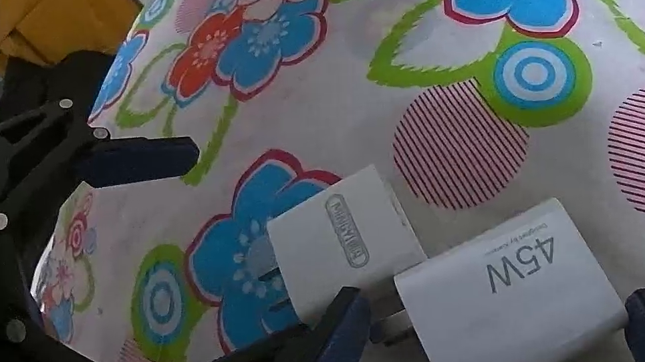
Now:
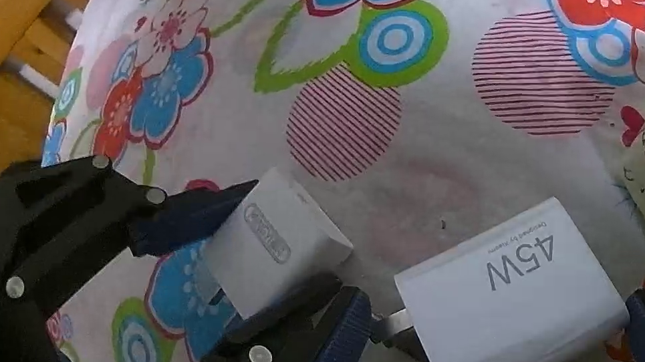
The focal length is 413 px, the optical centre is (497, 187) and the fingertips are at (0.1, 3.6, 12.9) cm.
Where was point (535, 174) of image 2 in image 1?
[643, 259]
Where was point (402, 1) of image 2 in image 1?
[549, 34]
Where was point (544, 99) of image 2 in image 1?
out of view
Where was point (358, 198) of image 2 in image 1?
[459, 232]
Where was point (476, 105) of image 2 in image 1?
[604, 173]
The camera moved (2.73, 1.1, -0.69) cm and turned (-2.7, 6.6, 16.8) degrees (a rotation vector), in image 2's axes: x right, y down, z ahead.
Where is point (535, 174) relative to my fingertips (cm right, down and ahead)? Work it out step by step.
In image 1: (643, 259)
Lens distortion: too large to triangulate
Depth by eye ≈ 15.4 cm
Right of the camera = (x - centre x) · depth / focal length = (535 - 497) · 15.4 / 413 = 1.4 cm
Down from the camera = (y - centre y) · depth / focal length = (174 - 187) · 15.4 / 413 = -0.5 cm
Offset = (right, down, depth) - fingertips = (1.4, -0.5, 15.4) - (0.1, 3.6, 12.9) = (1.3, -4.1, 2.5) cm
Would the fingertips close on that exact spot? no
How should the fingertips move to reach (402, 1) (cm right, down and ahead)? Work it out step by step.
In image 1: (549, 34)
Lens distortion: too large to triangulate
Depth by eye ≈ 18.5 cm
Right of the camera ≈ -4.7 cm
Down from the camera ≈ -9.2 cm
Offset = (right, down, depth) - fingertips = (-4.7, -9.2, 18.5) - (0.1, 3.6, 12.9) = (-4.8, -12.8, 5.6) cm
Would the fingertips close on that exact spot? no
